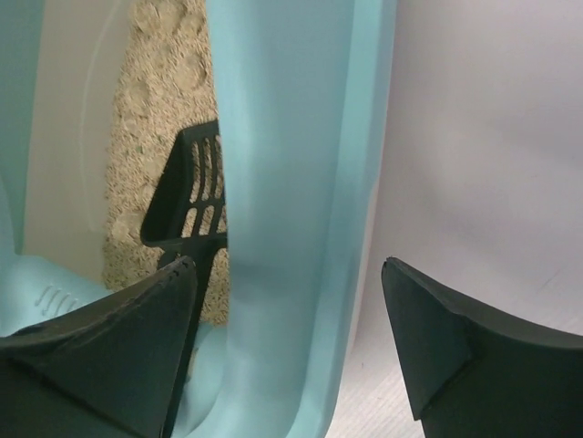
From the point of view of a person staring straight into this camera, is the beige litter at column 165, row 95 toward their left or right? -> Right.
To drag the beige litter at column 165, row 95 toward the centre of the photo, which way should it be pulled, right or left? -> Right.
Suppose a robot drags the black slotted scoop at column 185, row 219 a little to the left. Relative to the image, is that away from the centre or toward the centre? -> Away from the centre.
